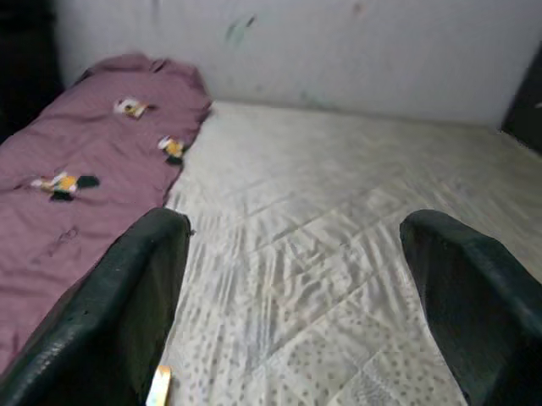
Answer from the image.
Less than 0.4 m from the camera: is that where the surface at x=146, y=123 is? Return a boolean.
False
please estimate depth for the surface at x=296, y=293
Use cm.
59.5 cm
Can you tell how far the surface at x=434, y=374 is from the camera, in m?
0.493 m
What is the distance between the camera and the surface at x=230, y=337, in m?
0.513 m
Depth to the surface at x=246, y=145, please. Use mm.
1054 mm
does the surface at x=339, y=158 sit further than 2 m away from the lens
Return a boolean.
False
